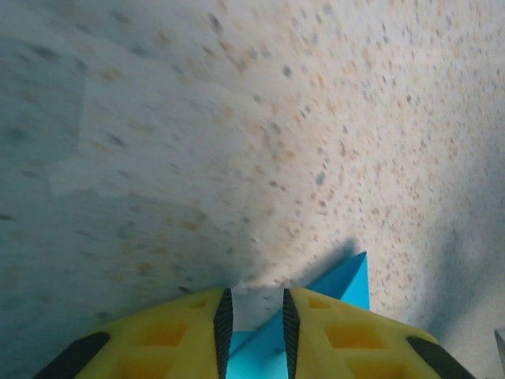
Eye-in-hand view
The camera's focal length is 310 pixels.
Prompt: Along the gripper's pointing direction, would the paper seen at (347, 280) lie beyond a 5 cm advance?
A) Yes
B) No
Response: B) No

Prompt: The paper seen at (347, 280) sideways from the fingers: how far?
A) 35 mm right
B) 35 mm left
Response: A) 35 mm right

